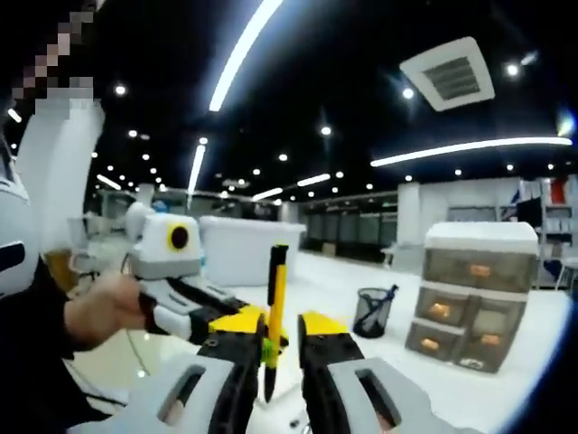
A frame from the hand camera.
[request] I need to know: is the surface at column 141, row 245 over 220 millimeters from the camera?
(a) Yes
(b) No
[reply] b
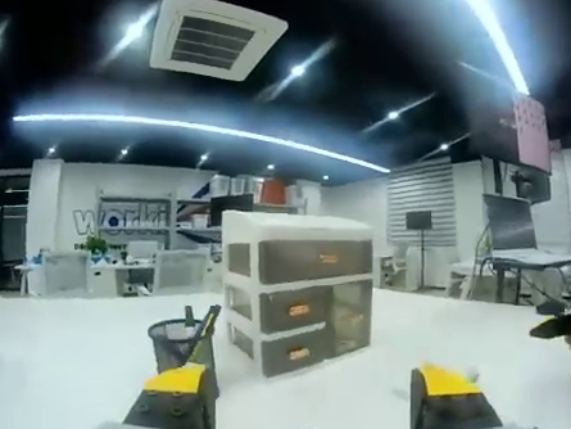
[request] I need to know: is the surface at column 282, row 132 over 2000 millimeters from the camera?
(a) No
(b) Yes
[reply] b
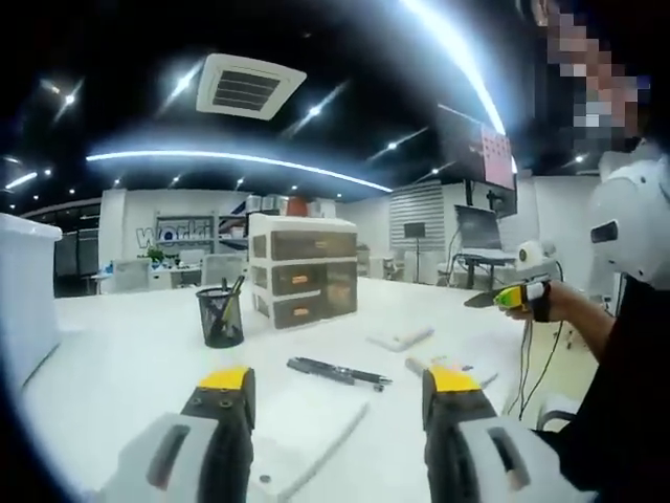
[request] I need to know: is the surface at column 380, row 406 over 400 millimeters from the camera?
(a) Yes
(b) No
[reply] b
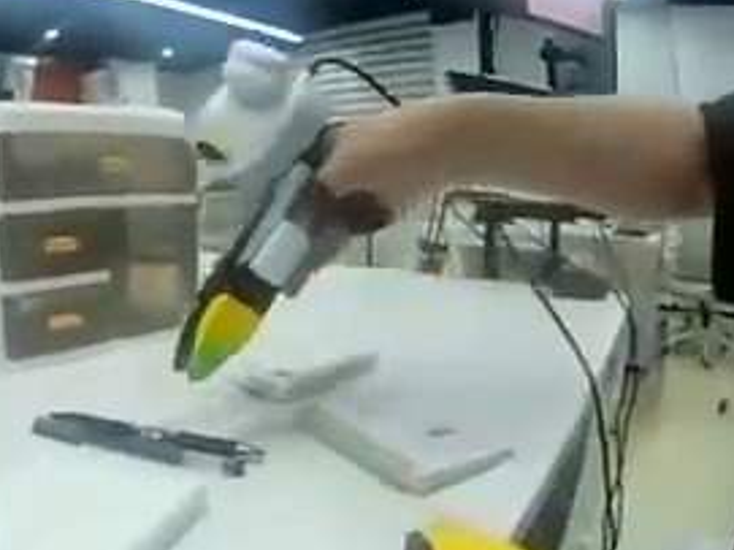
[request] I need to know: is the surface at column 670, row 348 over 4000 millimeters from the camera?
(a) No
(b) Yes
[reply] a
